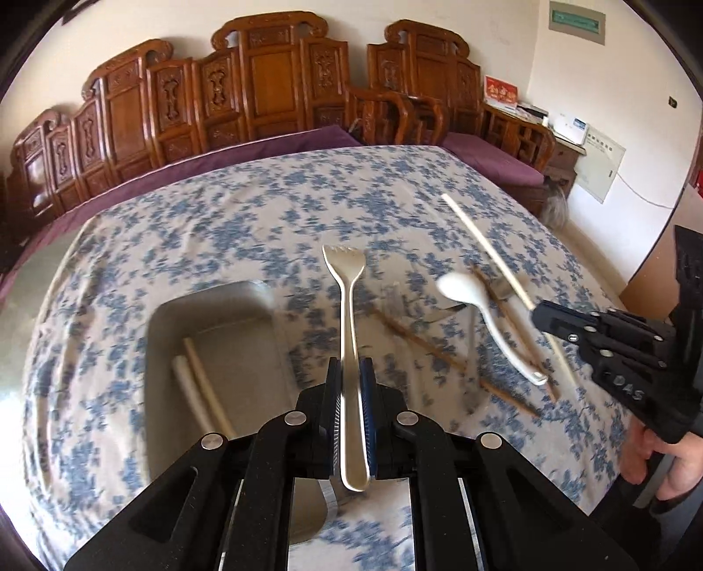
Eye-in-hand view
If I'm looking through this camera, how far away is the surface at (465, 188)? 489 millimeters
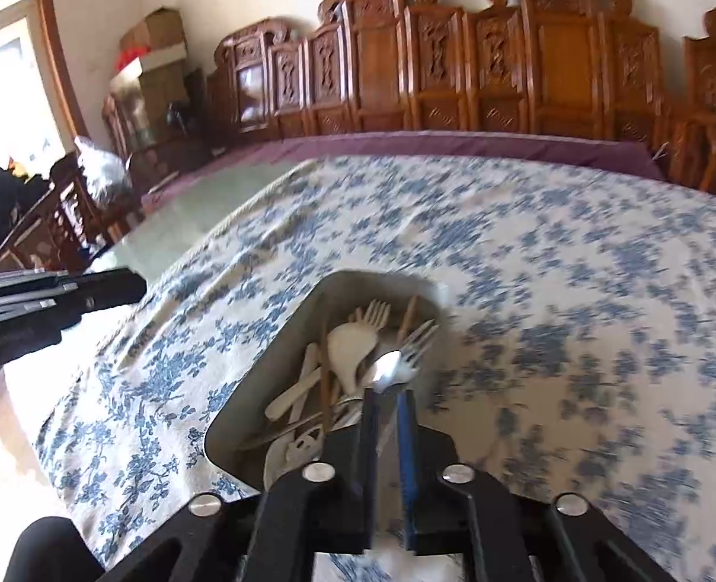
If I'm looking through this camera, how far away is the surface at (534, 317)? 315 millimeters
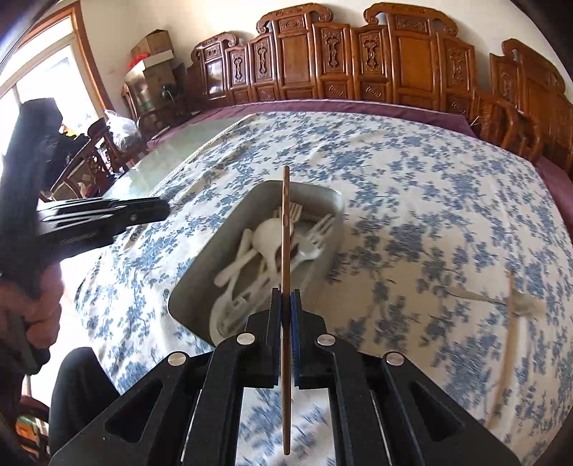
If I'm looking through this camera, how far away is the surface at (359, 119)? 516 millimeters
